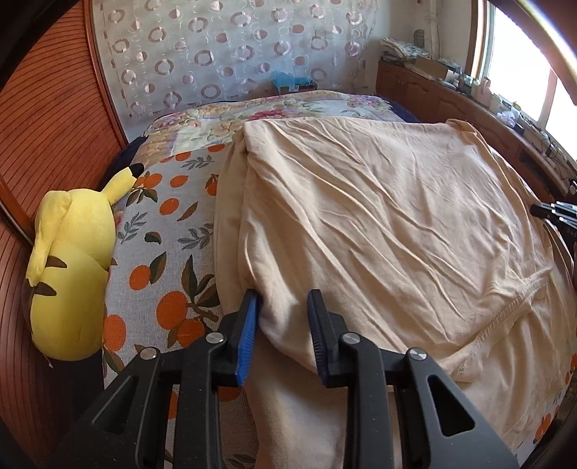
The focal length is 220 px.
Between the point at (143,125) and the cream-coloured garment seen at (379,217), which is nearer the lens?
cream-coloured garment seen at (379,217)
Between the orange-print cover seen at (162,253) and the point at (368,78), which is nearer the lens?
orange-print cover seen at (162,253)
Between the point at (288,321) and the point at (158,362), which is nearer the lens?
point at (158,362)
Between the point at (196,253) and the point at (425,358), which is nearer the lens?
point at (425,358)
